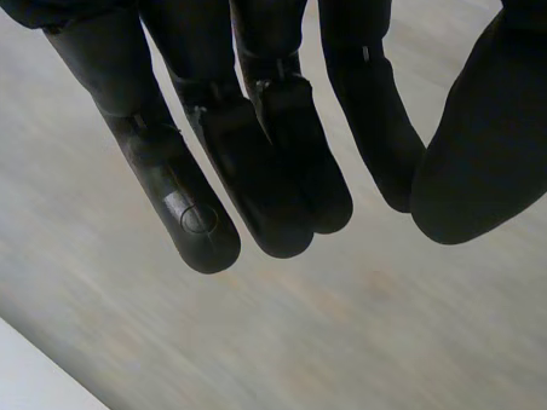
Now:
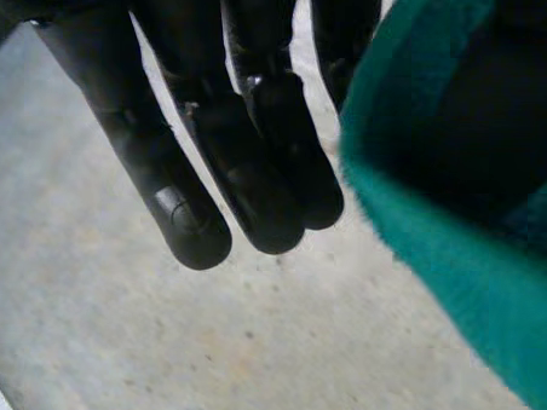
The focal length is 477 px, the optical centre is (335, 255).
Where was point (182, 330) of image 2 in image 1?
[69, 144]
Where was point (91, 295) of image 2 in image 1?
out of view
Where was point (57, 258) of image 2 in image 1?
out of view
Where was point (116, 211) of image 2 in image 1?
out of view
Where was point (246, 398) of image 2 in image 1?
[141, 201]
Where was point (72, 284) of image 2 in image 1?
out of view
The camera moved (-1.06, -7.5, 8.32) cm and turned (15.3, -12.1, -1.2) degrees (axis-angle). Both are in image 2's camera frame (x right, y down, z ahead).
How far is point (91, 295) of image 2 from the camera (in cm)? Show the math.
In image 1: out of view, so can't triangulate
Depth by eye ≈ 71.2 cm
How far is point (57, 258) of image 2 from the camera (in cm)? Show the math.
In image 1: out of view, so can't triangulate
Depth by eye ≈ 76.5 cm
